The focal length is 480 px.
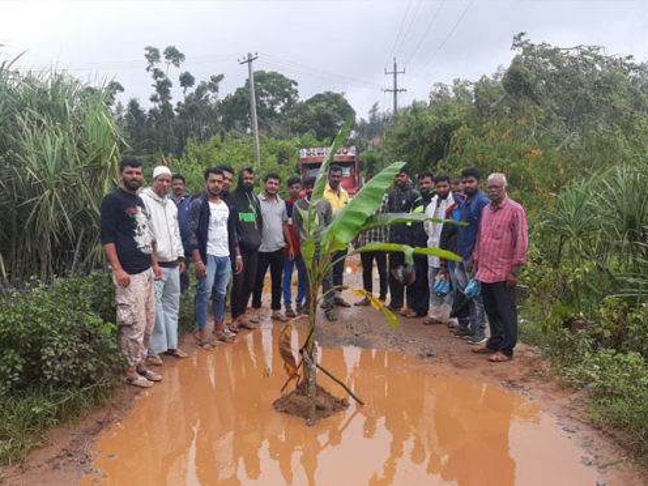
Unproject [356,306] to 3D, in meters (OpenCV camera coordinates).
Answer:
(0.45, 0.91, 6.95)

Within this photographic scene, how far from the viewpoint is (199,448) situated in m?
3.34

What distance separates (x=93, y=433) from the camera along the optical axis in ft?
11.4

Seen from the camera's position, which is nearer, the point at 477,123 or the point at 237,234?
the point at 237,234

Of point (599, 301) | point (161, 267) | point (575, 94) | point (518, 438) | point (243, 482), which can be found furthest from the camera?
point (575, 94)

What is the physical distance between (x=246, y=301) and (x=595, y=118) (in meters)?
11.8

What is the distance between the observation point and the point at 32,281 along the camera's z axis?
4705mm

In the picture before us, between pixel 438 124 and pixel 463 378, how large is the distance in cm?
1314

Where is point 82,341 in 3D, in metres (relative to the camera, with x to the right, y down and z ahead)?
(-1.95, 0.80, 3.81)

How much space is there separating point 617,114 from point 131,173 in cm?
1329

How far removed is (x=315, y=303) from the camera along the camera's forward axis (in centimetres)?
378

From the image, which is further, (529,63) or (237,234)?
(529,63)

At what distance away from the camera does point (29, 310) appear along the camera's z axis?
11.5 feet

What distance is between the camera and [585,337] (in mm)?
4649

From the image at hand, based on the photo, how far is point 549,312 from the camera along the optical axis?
5.94 metres

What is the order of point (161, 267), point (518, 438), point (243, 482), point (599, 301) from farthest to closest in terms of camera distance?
1. point (599, 301)
2. point (161, 267)
3. point (518, 438)
4. point (243, 482)

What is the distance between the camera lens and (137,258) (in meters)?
4.12

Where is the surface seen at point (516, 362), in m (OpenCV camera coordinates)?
(1.91, 1.19, 4.92)

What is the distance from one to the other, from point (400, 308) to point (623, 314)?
8.95 feet

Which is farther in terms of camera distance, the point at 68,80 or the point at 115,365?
the point at 68,80

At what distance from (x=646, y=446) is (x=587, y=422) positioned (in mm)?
555

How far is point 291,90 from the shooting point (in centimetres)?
4540

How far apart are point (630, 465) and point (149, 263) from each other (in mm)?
3829
